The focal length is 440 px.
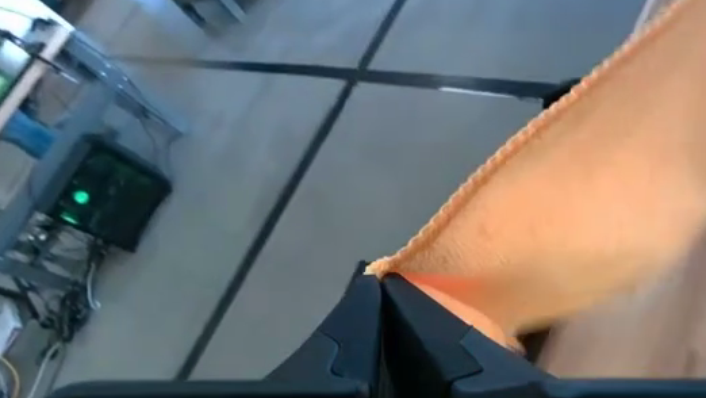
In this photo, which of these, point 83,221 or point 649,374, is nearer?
point 649,374

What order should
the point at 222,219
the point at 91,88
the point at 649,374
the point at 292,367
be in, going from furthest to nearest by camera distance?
the point at 91,88, the point at 222,219, the point at 649,374, the point at 292,367

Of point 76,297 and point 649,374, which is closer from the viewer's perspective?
point 649,374

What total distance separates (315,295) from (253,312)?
308 mm

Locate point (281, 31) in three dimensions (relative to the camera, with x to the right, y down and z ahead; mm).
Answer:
(-444, -1035, 2743)

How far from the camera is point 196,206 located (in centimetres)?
232.7

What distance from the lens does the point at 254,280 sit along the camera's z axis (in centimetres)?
183.4

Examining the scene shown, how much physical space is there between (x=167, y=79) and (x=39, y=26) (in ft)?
3.53

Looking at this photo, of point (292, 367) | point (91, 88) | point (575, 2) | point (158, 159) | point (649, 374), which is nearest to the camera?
point (292, 367)

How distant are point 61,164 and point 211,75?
3.767 ft

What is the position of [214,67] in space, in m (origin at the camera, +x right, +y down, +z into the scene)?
(-0.957, -0.905, 3.011)

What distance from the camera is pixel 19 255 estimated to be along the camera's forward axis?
2332 millimetres

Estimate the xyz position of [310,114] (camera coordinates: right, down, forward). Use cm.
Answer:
(-21.3, -41.5, 217.9)

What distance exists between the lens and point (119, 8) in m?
4.91

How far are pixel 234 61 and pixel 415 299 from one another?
10.014ft

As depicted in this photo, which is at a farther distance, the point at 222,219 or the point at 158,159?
the point at 158,159

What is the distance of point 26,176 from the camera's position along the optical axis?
217.5cm

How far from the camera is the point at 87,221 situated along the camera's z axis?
7.547 ft

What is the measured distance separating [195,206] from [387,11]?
55.90 inches

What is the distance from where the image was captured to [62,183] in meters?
2.20

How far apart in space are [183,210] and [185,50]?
5.339 ft

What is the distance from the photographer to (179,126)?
2.80 m

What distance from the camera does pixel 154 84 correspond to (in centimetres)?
341.1
